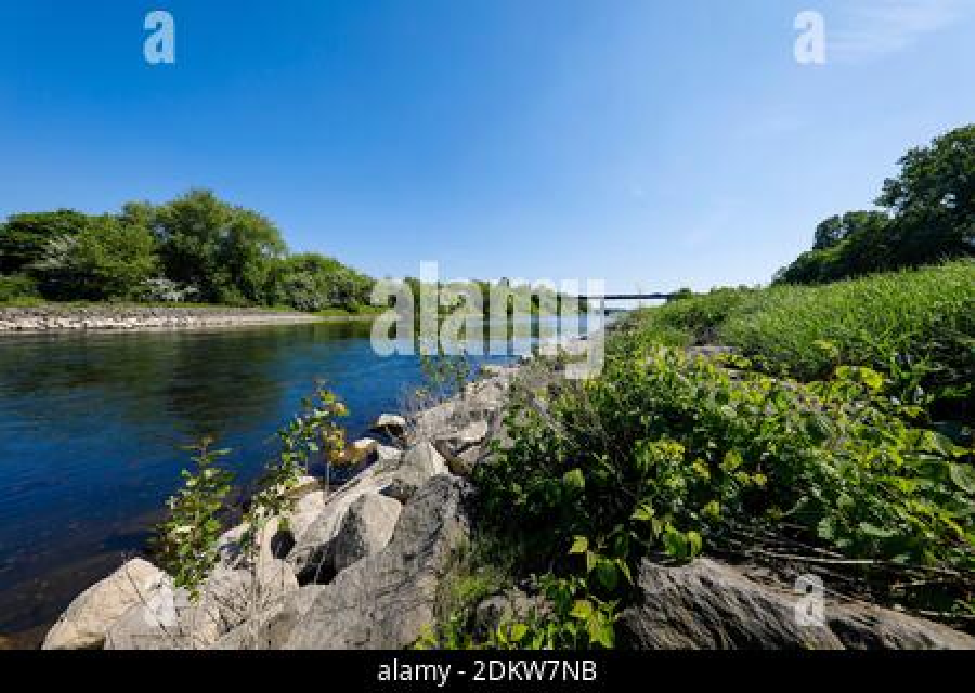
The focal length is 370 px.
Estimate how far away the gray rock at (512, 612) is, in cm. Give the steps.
Opposite edges: (474, 621), (544, 597)
True size ≈ 34.5 cm
Apparent size = sqrt((544 - 474)^2 + (621 - 597)^2) = 74 px
Distance from the camera = focal length * true size / apparent size = 370 * 34.5 / 74 = 172.5 cm
